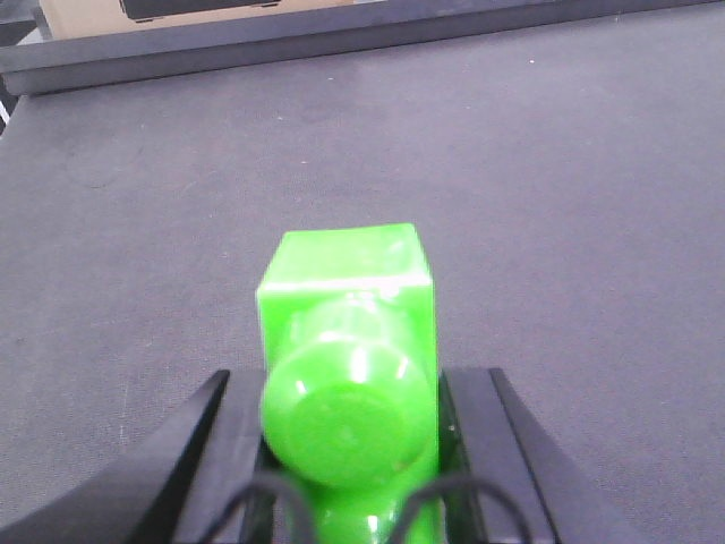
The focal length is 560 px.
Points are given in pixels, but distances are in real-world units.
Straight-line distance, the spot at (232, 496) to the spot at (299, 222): 542 millimeters.
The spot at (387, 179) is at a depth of 683 millimeters.
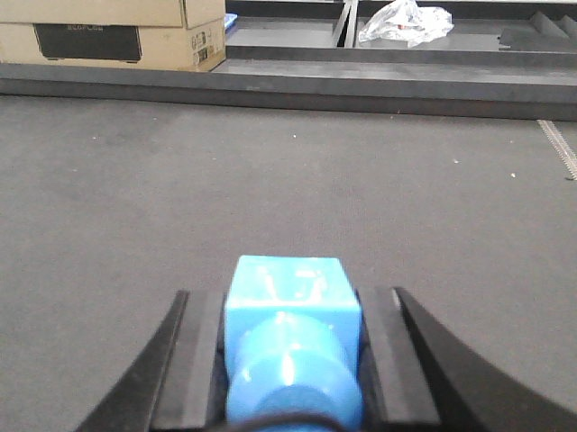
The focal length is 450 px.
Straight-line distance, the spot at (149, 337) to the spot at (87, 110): 674 millimeters.
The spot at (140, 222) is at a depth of 693 millimeters.
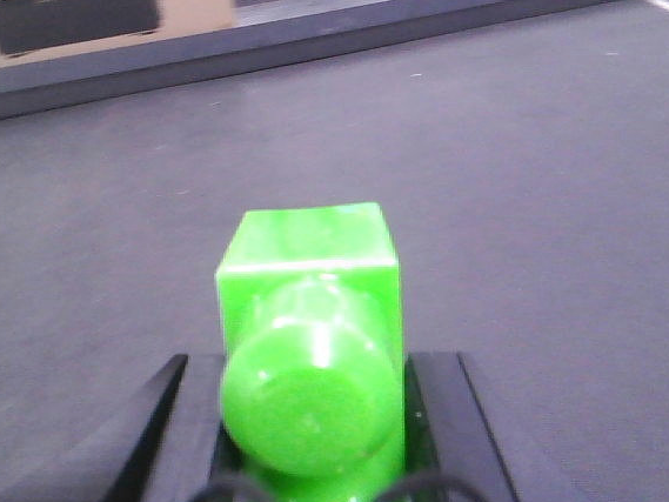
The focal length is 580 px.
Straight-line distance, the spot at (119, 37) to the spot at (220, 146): 255 millimeters.
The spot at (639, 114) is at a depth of 786 millimeters.
